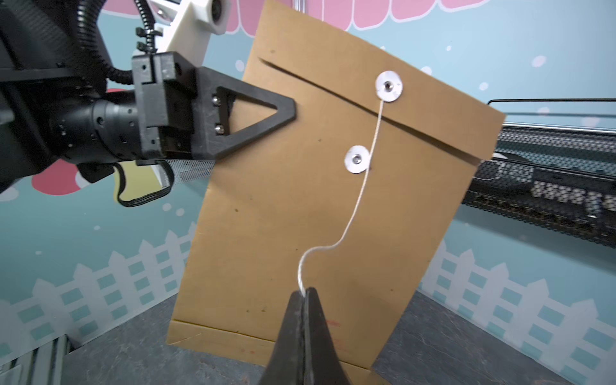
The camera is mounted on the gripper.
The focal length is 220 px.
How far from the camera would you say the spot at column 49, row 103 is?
Depth: 17.4 cm.

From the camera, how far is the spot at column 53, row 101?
I'd estimate 17.5 cm.

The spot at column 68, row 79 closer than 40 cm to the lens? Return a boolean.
True

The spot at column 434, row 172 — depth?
Depth: 20.0 cm.

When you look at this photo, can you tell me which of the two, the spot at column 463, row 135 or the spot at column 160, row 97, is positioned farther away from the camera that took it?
The spot at column 463, row 135, I'd say.

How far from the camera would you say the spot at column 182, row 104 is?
The spot at column 182, row 104 sits about 15.7 cm away.

